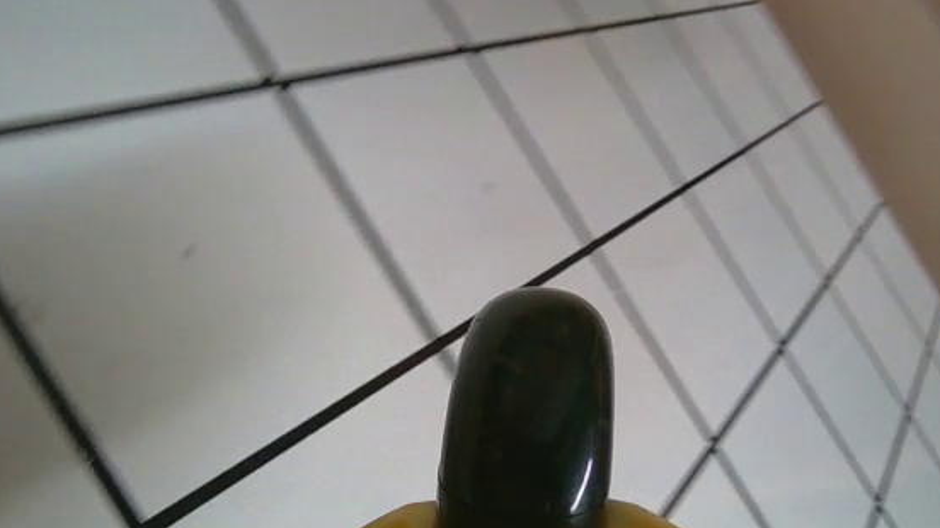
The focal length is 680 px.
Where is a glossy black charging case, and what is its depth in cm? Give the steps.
Position in the image: (528, 469)
Edges: (440, 465), (608, 483)
Apparent size = √((608 - 440)² + (483 - 465)²) = 169 px
True size ≈ 2.0 cm
Depth = focal length · true size / apparent size = 680 · 2.0 / 169 = 8.0 cm
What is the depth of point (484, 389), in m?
0.080
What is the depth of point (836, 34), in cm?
59.6
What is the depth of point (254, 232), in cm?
19.4
